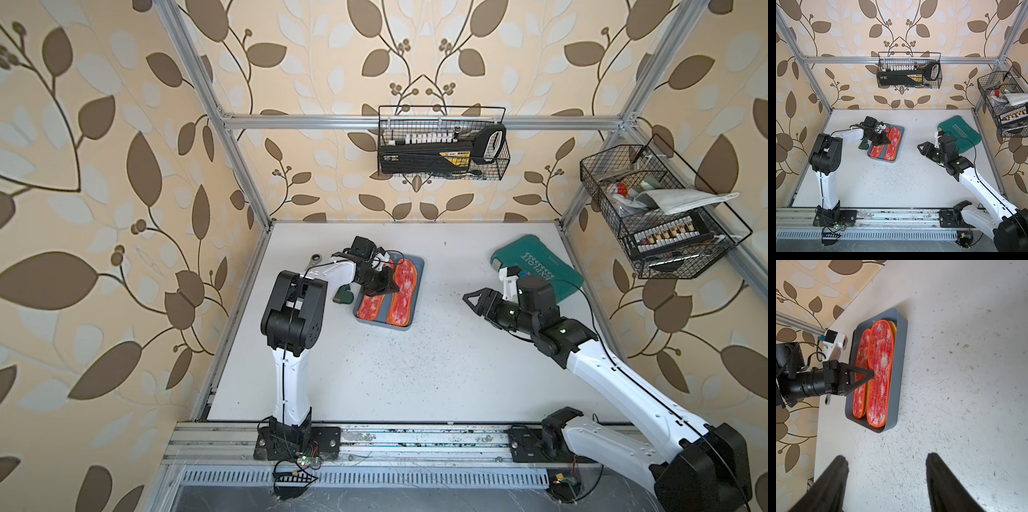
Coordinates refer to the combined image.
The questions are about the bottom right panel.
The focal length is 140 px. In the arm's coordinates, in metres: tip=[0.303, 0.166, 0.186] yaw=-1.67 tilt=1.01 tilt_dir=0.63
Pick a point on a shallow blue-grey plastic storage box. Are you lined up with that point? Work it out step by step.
Shallow blue-grey plastic storage box: at (899, 369)
Going straight down, the gripper lands at: (970, 438)
Gap right in the image ~ -0.122 m
Gap up in the image ~ 0.127 m
Image right, in the arm's axes = (cos(yaw), sin(yaw)) = (cos(-1.67), sin(-1.67)) = (-0.099, -0.995)
Image up, in the arm's axes = (-sin(yaw), cos(yaw)) = (0.995, -0.099)
Move = gap right * image right + gap up * image up = -0.122 * (-0.099, -0.995) + 0.127 * (0.995, -0.099) = (0.138, 0.109) m
New position = tip + move = (0.303, 0.166) + (0.138, 0.109) = (0.441, 0.275) m
Length of the move = sqrt(0.138**2 + 0.109**2) = 0.176 m
Lined up (within 0.02 m)? 0.176 >= 0.02, so no
